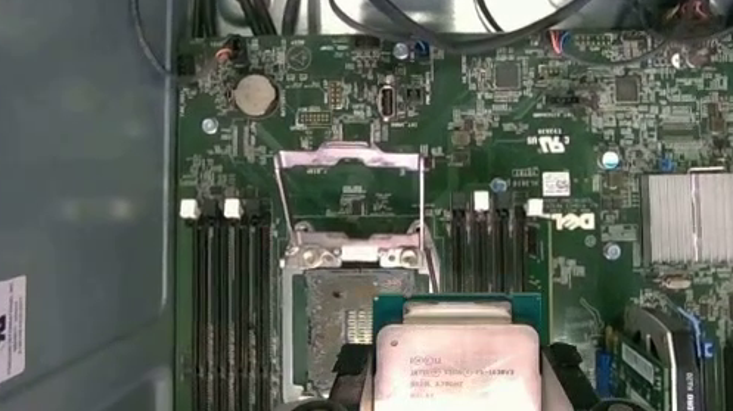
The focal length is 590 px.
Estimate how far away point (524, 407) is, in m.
0.150
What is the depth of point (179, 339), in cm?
28.1
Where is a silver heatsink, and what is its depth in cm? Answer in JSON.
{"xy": [693, 212], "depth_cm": 27.2}
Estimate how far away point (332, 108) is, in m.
0.287
